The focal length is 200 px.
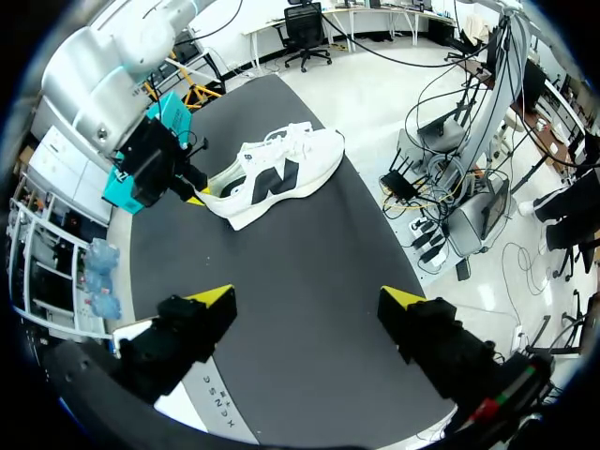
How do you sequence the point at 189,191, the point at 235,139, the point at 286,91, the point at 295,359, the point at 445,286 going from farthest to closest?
1. the point at 445,286
2. the point at 286,91
3. the point at 235,139
4. the point at 189,191
5. the point at 295,359

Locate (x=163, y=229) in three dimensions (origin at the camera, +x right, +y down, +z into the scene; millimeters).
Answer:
(-389, 23, 446)

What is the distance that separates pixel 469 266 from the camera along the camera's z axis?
2.720 feet

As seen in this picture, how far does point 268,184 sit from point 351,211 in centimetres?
15.3

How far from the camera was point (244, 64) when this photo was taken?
2403 millimetres

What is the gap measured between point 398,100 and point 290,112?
1591mm

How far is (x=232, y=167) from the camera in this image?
1.155ft

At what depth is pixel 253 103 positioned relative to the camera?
568mm

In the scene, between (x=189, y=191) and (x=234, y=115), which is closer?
(x=189, y=191)

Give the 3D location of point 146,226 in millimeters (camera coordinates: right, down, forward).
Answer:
(-492, 17, 473)

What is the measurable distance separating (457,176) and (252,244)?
103.1 cm

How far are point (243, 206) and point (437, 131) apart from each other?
3.594 ft

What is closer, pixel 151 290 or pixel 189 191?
pixel 189 191

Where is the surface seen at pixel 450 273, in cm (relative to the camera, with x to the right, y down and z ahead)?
(82.4, 29.6, 86.2)

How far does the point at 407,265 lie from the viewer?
0.955 ft

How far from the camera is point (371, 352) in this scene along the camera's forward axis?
0.25 meters

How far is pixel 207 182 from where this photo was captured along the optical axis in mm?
305

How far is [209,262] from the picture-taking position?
373 mm

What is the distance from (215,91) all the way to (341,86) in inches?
72.63

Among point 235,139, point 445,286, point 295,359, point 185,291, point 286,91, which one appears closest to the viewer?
point 295,359

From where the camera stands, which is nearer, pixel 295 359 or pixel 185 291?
pixel 295 359

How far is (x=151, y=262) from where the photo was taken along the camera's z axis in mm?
416

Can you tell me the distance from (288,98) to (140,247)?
25.87 inches
